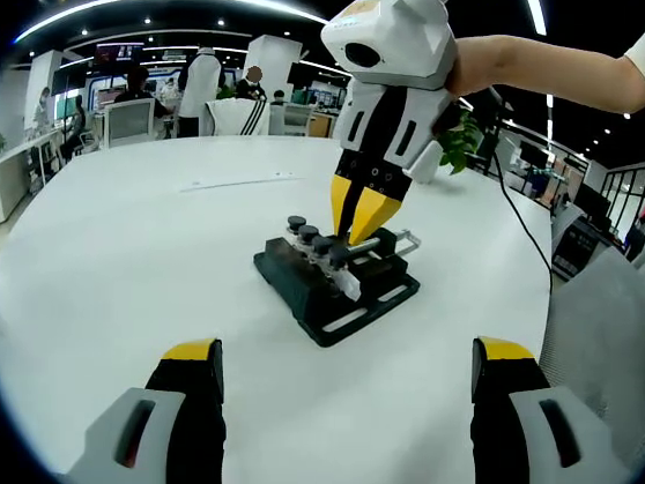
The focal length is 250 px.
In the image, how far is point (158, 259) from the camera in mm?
246

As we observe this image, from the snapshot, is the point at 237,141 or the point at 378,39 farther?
the point at 237,141

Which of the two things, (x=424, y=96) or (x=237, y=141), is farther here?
(x=237, y=141)

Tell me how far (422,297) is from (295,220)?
0.171m

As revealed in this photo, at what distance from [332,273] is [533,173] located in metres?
5.545

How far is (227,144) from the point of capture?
2.569 ft

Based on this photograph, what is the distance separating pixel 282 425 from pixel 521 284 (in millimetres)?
421

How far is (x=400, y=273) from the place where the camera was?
276 mm

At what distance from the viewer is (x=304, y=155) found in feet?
2.621

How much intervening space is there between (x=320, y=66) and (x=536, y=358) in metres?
6.201

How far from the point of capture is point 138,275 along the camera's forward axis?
0.215 metres

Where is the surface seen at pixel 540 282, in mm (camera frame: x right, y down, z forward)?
(422, 83, 333)

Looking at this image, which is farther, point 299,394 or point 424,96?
point 299,394

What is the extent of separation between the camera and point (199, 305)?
206 mm

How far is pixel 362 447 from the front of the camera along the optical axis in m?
0.119

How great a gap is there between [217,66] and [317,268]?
227.7cm

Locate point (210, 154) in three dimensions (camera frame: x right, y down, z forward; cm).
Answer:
(-34.4, -26.3, 65.8)

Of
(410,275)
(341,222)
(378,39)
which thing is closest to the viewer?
(378,39)

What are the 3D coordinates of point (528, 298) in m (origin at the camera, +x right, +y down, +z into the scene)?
(0.331, 0.095, 0.285)

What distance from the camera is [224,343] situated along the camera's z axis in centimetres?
17.8

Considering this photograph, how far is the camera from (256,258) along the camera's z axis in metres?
0.269

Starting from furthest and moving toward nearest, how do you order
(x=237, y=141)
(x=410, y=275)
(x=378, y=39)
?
(x=237, y=141) > (x=410, y=275) > (x=378, y=39)

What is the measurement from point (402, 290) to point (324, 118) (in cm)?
418.0
